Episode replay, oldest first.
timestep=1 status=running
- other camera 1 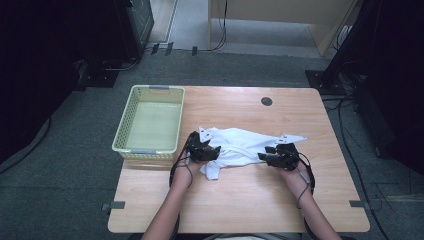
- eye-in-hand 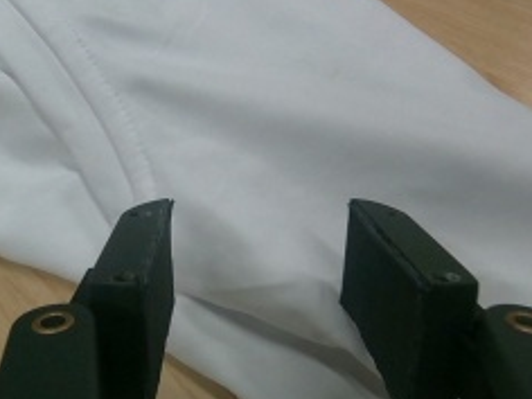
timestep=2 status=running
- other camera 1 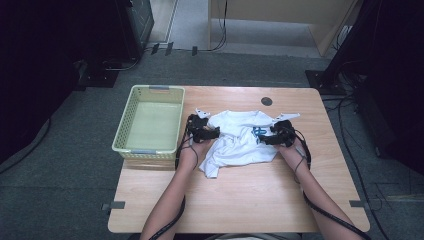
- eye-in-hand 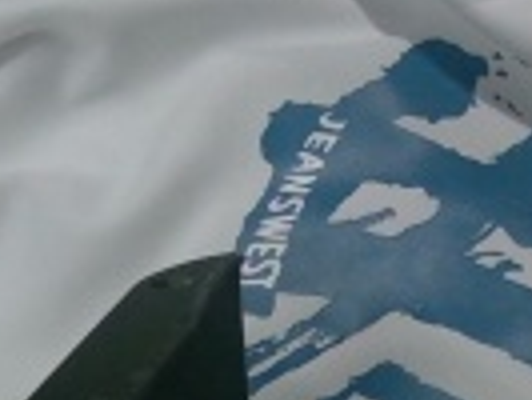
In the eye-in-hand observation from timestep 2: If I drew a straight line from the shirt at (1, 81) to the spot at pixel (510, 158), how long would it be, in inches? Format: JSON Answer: {"estimate_in": 2.7}
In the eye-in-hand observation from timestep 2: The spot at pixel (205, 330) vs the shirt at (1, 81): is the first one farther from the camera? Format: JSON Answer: {"estimate": false}
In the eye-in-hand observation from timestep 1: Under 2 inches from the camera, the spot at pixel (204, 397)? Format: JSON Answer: {"estimate": false}
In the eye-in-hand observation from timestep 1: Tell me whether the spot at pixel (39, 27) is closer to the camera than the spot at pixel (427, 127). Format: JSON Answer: {"estimate": false}
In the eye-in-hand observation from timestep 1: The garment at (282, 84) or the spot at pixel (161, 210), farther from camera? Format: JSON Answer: {"estimate": "garment at (282, 84)"}
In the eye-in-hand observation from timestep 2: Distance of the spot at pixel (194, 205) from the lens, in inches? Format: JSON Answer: {"estimate_in": 4.4}
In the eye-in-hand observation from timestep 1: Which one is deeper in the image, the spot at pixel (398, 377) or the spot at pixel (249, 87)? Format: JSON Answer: {"estimate": "spot at pixel (249, 87)"}
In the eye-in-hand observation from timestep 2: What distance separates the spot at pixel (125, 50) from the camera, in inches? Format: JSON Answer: {"estimate_in": 5.1}
